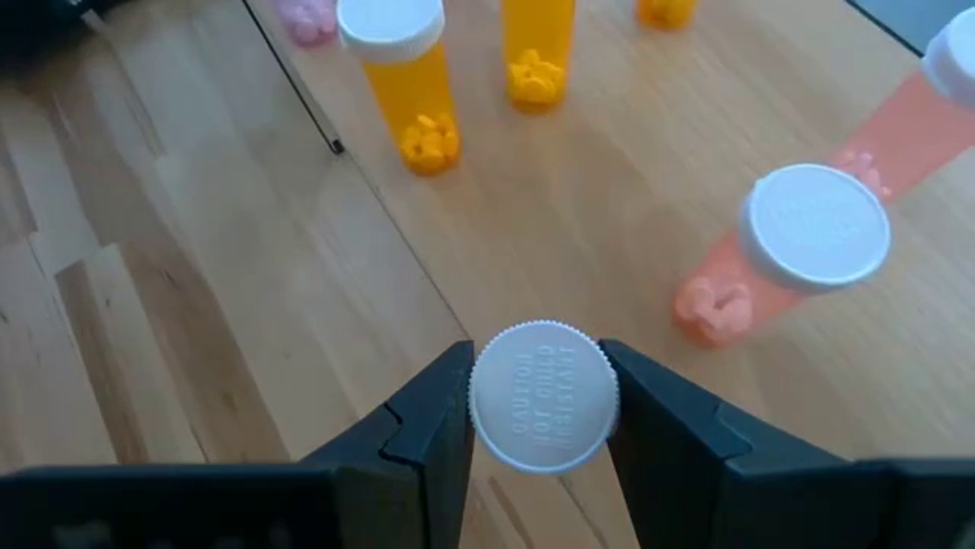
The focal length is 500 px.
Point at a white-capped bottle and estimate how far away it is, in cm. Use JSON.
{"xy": [544, 394], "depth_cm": 8.5}
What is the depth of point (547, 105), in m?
0.183
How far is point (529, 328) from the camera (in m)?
0.089
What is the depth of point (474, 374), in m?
0.088
